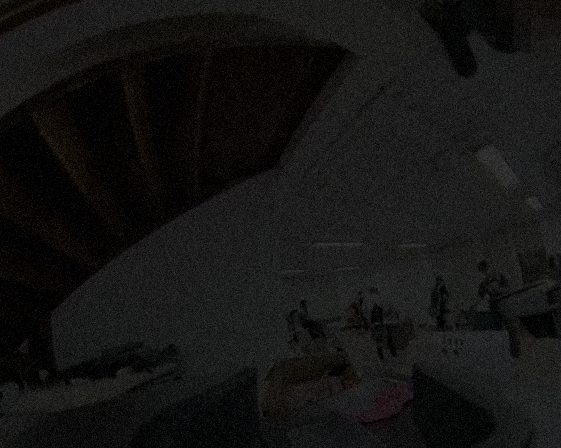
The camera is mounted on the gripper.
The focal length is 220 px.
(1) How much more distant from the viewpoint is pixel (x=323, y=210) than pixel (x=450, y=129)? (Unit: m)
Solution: Roughly 1.64 metres
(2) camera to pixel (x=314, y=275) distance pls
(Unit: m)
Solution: Roughly 5.24 metres
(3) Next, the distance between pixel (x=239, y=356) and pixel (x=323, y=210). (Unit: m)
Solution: Roughly 2.37 metres
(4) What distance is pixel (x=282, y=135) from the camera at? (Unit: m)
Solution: Roughly 1.74 metres
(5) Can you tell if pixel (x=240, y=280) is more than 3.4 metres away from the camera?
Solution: No
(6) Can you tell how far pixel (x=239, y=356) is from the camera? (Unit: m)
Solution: Roughly 1.41 metres
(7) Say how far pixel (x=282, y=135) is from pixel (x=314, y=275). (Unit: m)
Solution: Roughly 4.10 metres
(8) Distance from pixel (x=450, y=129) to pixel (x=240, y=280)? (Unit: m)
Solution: Roughly 2.28 metres
